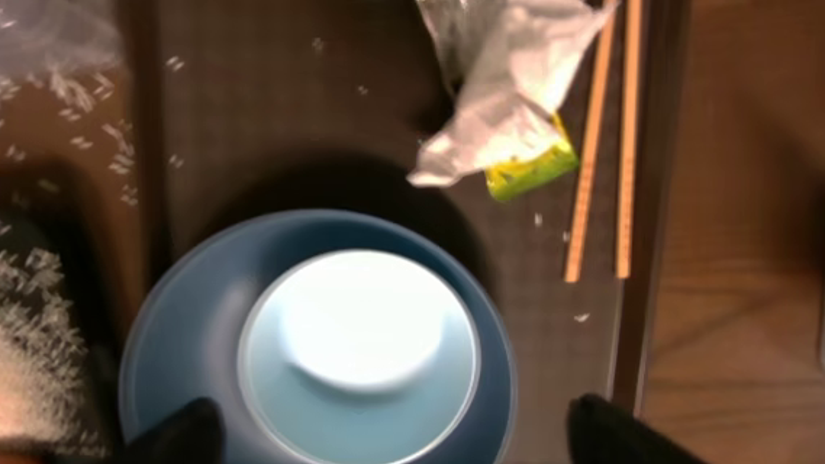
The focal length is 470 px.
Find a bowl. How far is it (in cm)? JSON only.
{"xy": [181, 347], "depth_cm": 26.5}
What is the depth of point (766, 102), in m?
0.28
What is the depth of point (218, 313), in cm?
26.8
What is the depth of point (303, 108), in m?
0.26
